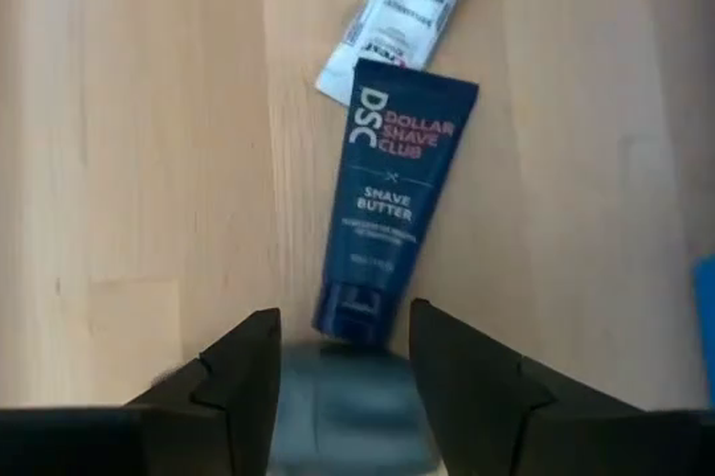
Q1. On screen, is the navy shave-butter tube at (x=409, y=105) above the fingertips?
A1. Yes.

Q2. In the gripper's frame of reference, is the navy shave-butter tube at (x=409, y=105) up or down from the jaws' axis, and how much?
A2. Go 4.9cm up.

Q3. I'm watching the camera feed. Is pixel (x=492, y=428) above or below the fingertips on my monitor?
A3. In the image, pixel (x=492, y=428) is below the fingertips.

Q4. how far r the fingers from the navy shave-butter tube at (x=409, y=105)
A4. It's 8.5cm.

